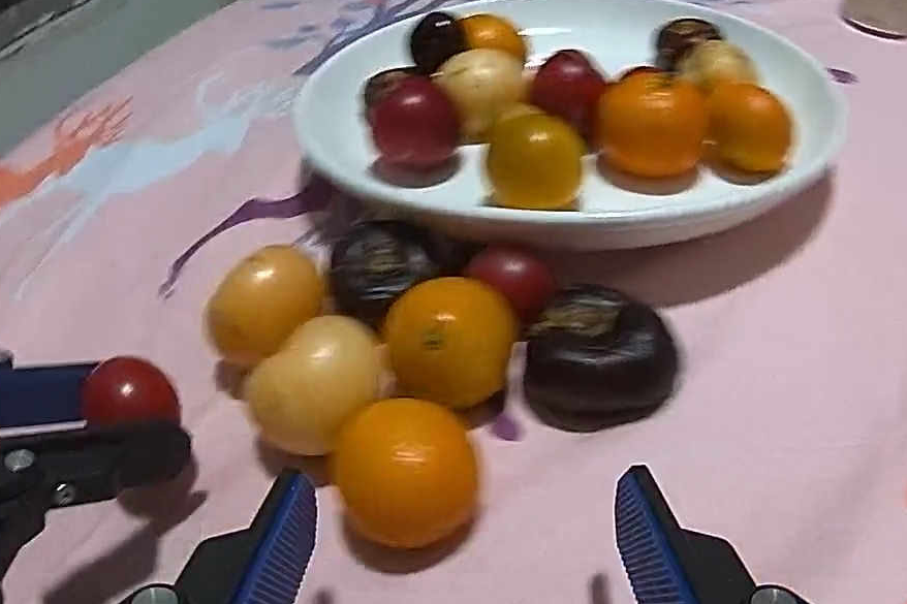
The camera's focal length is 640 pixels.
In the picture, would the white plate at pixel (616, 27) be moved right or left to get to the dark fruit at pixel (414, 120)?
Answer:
left
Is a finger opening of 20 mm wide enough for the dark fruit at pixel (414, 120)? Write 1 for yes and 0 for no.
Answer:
0
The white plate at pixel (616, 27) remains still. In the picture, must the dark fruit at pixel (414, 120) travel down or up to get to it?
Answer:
up
